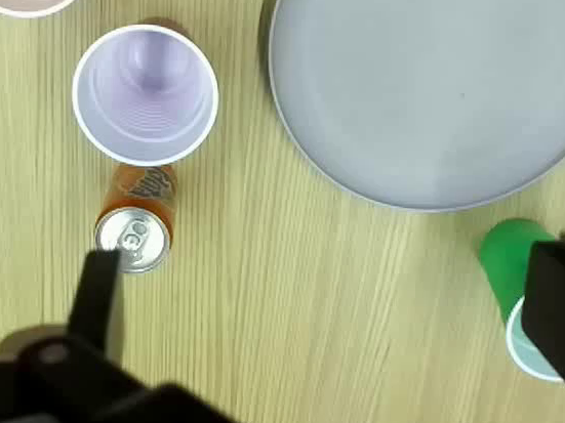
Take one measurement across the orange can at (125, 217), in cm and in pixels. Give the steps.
Actual span: about 5.3 cm
Edges: (99, 215), (173, 221)
Apparent span = sqrt((173 - 99)^2 + (221 - 215)^2) = 74 px
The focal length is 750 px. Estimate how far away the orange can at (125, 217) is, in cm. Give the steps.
Distance from the camera = focal length * actual span / apparent span = 750 * 5.3 / 74 = 53.7 cm
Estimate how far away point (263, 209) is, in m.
0.626
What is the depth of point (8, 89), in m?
0.600
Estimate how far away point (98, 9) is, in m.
0.572
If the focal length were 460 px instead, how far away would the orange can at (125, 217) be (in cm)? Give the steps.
Distance from the camera = focal length * actual span / apparent span = 460 * 5.3 / 74 = 32.9 cm
